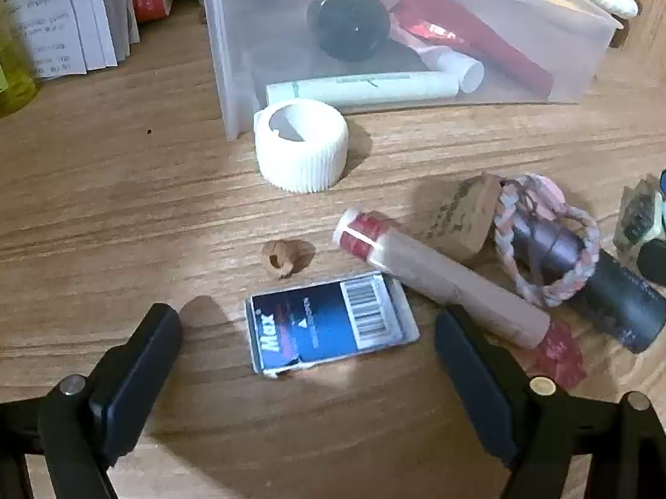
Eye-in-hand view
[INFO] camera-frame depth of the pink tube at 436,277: 0.116 metres.
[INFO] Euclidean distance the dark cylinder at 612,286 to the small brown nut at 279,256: 0.126 metres.
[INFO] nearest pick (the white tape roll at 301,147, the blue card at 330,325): The blue card.
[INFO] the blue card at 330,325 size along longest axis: 0.055 metres.
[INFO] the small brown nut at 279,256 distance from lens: 0.131 metres.
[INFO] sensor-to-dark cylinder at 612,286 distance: 0.101 metres.
